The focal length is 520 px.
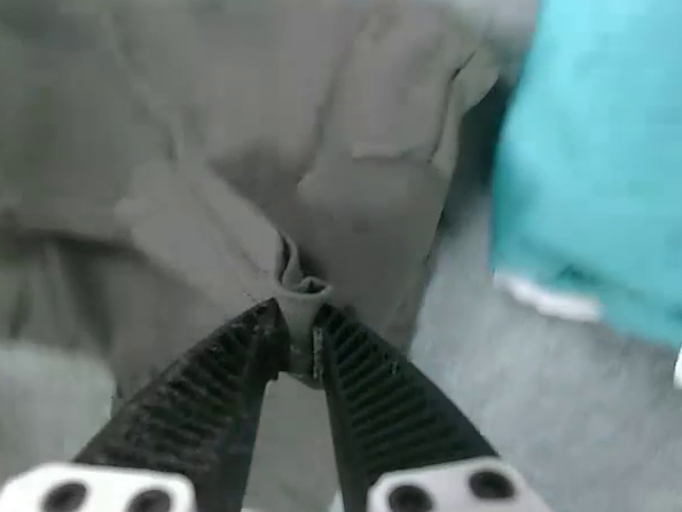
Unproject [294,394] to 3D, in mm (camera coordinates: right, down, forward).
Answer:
(-22, 66, 250)

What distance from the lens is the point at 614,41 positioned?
0.195m

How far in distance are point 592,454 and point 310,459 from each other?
0.449 feet

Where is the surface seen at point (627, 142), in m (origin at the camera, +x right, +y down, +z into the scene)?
(0.106, -0.042, 0.196)

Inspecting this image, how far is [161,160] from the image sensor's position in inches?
9.06

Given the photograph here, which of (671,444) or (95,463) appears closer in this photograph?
(95,463)

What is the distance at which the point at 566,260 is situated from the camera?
18.7 centimetres

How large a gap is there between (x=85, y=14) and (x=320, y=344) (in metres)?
0.189

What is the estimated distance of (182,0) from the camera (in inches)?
8.63

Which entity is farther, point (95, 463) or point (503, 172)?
point (503, 172)

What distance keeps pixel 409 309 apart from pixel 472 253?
0.127 ft

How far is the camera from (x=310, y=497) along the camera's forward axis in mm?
260

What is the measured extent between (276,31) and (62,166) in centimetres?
11.2

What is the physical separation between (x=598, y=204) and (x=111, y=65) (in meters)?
0.207

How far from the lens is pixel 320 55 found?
220 mm

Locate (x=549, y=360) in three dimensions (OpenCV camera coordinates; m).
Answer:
(0.098, 0.049, 0.250)

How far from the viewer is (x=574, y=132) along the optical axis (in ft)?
0.647

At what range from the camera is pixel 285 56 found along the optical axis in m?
0.222

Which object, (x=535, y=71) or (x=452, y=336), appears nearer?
(x=535, y=71)

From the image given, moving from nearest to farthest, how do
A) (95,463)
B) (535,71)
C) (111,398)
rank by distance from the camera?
(95,463)
(535,71)
(111,398)

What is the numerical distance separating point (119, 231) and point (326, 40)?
12.3 centimetres

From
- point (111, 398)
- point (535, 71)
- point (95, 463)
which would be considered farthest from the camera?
point (111, 398)

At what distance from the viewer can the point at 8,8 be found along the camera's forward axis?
219mm
